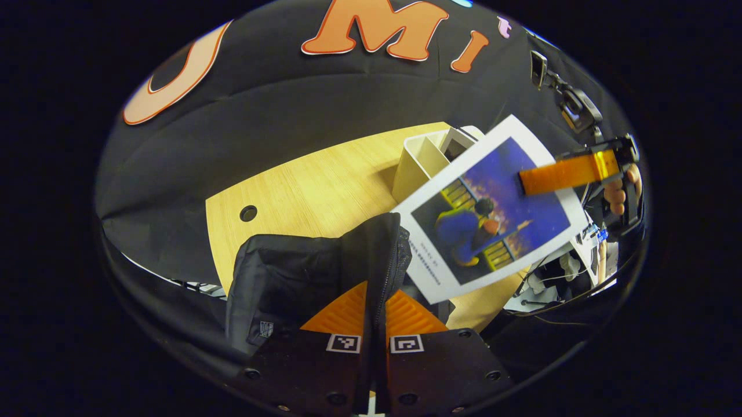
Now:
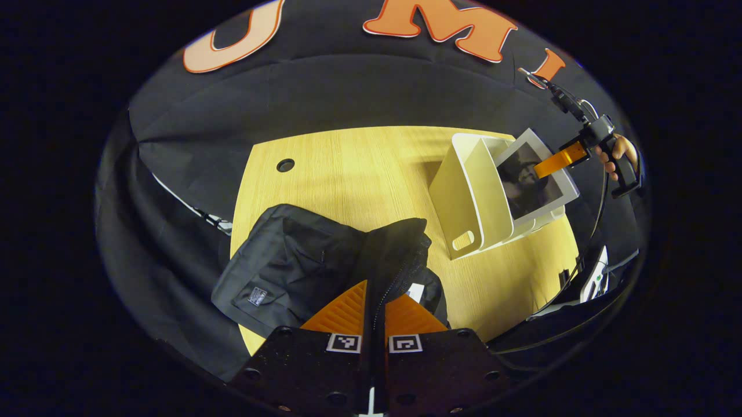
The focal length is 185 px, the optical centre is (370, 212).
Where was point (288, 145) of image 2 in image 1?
[243, 191]
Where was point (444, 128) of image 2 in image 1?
[384, 133]
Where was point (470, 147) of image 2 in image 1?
[419, 146]
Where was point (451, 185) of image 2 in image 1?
[418, 186]
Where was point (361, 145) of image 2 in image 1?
[314, 172]
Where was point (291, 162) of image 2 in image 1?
[252, 208]
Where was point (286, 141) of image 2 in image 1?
[238, 188]
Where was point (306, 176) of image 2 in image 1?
[275, 219]
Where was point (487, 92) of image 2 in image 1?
[415, 90]
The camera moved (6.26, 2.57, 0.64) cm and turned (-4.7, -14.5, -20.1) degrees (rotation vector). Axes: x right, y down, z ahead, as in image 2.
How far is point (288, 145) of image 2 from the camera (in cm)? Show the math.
Match in image 1: (243, 191)
Lens distortion: too large to triangulate
Estimated depth ≈ 57.8 cm
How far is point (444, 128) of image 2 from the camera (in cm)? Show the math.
Match in image 1: (384, 133)
Lens distortion: too large to triangulate
Estimated depth ≈ 65.0 cm
